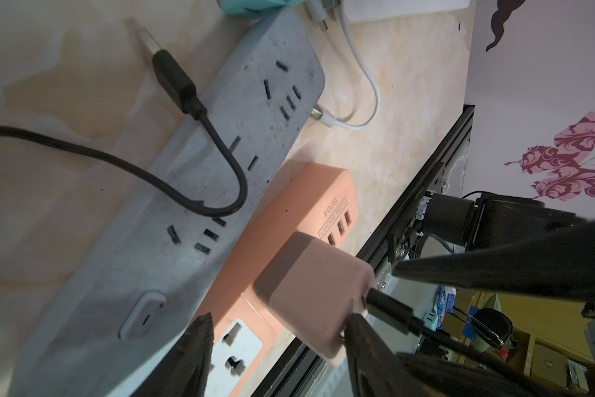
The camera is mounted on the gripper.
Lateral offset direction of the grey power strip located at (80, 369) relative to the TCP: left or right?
Left.
